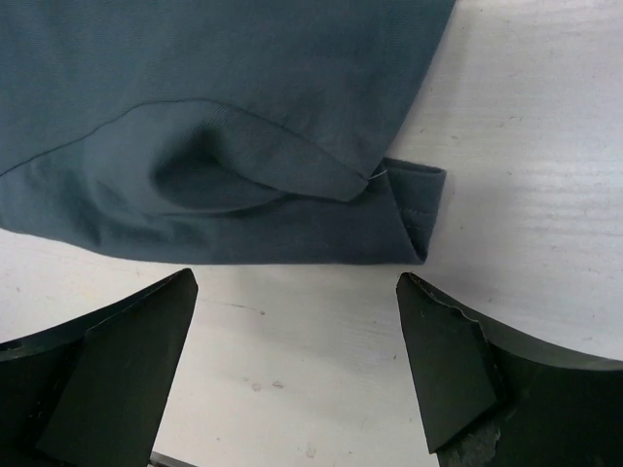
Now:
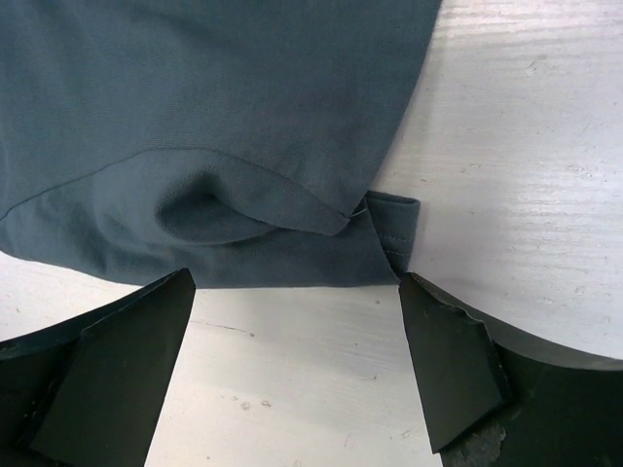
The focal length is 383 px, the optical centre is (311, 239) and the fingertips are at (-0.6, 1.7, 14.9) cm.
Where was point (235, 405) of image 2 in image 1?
[246, 386]
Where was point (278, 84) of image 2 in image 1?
[287, 25]
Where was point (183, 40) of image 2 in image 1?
out of view
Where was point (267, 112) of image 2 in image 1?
[275, 57]
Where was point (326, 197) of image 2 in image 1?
[342, 155]
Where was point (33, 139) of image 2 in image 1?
[19, 99]
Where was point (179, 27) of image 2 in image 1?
out of view
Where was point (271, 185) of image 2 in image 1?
[279, 142]
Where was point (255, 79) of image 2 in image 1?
[260, 20]
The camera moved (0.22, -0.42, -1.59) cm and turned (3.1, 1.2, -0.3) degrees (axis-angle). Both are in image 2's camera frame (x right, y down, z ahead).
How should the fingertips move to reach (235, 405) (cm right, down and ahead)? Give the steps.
In image 1: (246, 386)
Lens distortion: small
Corrected for the turn = (246, 386) rotated by (-3.1, -1.2, 0.3) degrees = (235, 411)
Parallax in y = 411 − 405 = 6 px, too small to triangulate
Estimated depth ≈ 23.1 cm
Right of the camera = (x − centre x) × depth ÷ focal length = (235 − 311) × 23.1 ÷ 383 = -4.6 cm
Down from the camera = (y − centre y) × depth ÷ focal length = (405 − 239) × 23.1 ÷ 383 = 10.0 cm
Offset = (right, down, depth) − fingertips = (-4.6, 10.0, 23.1) − (-0.6, 1.7, 14.9) = (-4.0, 8.3, 8.2) cm
If I closed now, would that point be between the fingertips? no
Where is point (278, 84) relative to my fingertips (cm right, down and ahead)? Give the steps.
In image 1: (287, 25)
Lens distortion: small
Corrected for the turn = (287, 25) rotated by (-3.1, -1.2, 0.3) degrees = (281, 51)
Parallax in y = 51 − 84 = -33 px
Pixels from centre = 51 − 239 = -188 px
Depth = (focal length × move down − pixels from centre × move ahead) ÷ parallax = (383 × (-0.42) − (-188) × (-1.59)) ÷ (-33) = (-160.86 − 298.92) ÷ (-33) = -459.78 ÷ (-33) = 13.9 cm
Right of the camera = (x − centre x) × depth ÷ focal length = (278 − 311) × 13.9 ÷ 383 = -1.2 cm
Down from the camera = (y − centre y) × depth ÷ focal length = (84 − 239) × 13.9 ÷ 383 = -5.6 cm
Offset = (right, down, depth) − fingertips = (-1.2, -5.6, 13.9) − (-0.6, 1.7, 14.9) = (-0.6, -7.3, -1.0) cm
If I closed now, would that point be between the fingertips? no
